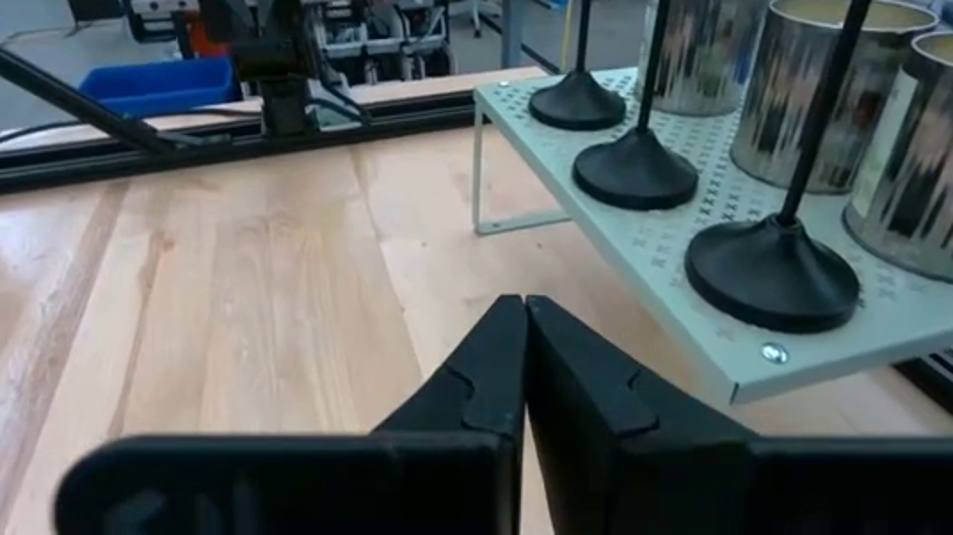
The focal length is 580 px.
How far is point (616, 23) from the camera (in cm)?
394.4
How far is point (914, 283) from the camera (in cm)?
24.5
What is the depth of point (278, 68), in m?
0.616
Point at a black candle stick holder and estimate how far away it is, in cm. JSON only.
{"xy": [767, 274], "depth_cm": 22.4}
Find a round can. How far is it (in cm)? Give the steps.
Position in the image: (936, 214)
Opposite edges: (936, 34), (936, 278)
Apparent size = 278 - 34 = 244 px
Real size ≈ 10.9 cm
Depth = focal length × real size / apparent size = 580 × 10.9 / 244 = 25.9 cm
